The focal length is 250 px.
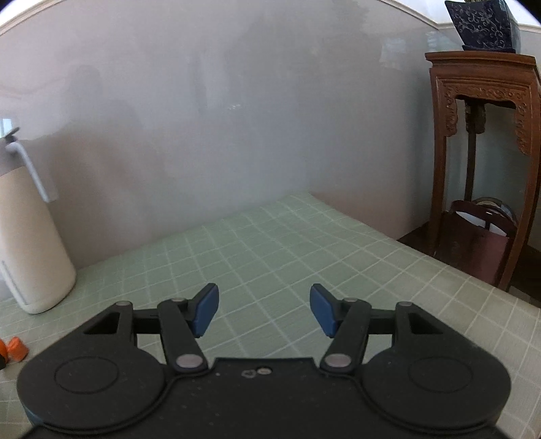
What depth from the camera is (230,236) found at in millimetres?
385

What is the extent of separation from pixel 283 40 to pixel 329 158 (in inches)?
10.98

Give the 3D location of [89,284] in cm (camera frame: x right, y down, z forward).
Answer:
(-26.7, 8.3, 31.3)

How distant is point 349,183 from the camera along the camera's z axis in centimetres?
57.7

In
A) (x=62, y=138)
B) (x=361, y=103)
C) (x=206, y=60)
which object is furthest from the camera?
(x=361, y=103)

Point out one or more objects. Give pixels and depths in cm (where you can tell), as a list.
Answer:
- carved wooden stand [471, 118]
- dark red bag [473, 243]: 46.7 cm
- orange fruit [17, 348]

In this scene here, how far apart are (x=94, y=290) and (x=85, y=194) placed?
169 mm

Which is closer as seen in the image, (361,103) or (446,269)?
(446,269)

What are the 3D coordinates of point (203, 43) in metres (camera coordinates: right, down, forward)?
(-0.109, -0.331, 0.346)

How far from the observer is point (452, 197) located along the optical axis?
786mm

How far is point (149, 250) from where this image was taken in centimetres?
38.0

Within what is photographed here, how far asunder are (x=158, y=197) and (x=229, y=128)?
0.174 metres

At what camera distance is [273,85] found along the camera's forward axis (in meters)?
0.428

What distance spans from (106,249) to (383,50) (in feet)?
2.660

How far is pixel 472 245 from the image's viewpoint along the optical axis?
1.546 feet

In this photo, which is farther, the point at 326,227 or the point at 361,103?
the point at 361,103

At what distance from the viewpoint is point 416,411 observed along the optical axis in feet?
0.114

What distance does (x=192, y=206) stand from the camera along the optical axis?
1.450 feet
